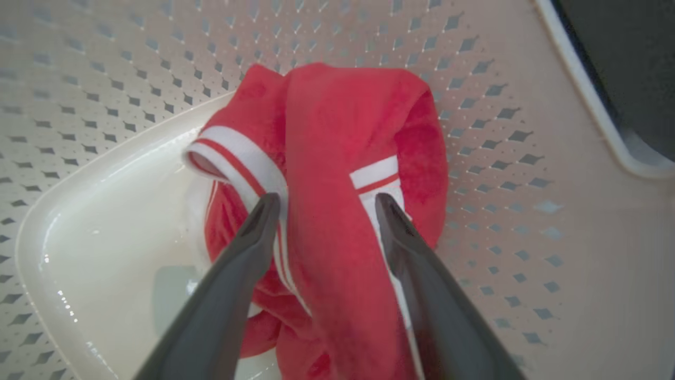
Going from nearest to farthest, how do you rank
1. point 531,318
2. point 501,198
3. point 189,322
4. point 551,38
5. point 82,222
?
point 189,322
point 551,38
point 531,318
point 501,198
point 82,222

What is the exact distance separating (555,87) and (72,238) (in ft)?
0.90

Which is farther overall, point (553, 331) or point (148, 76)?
point (148, 76)

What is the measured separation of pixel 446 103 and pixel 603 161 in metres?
0.07

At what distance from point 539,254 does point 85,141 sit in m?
0.25

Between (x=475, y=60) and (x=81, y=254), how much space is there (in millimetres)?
254

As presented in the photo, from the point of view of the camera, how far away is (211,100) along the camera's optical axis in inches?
6.71

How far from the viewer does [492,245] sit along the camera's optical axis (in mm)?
146

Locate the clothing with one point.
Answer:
(337, 116)

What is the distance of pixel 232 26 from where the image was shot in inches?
5.17

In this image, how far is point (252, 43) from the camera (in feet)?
0.49

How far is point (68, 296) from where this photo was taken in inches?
5.82

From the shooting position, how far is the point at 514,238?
0.442 feet

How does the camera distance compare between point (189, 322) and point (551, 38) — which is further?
point (551, 38)

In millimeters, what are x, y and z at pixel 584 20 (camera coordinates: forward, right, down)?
(228, 234, -152)

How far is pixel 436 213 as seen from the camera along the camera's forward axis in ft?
0.51

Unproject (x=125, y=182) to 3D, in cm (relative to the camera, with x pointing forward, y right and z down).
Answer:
(16.8, -14.1, 0.0)

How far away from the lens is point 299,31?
15.0 centimetres
